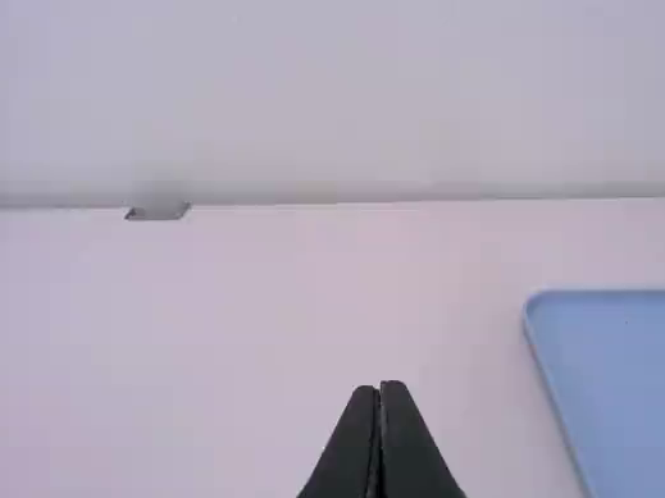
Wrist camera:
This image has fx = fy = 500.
remaining TCP advance to the blue tray @ (660, 388) = 0.190 metres.
the blue tray @ (660, 388) lateral offset from the jaws = 0.191 metres to the right.
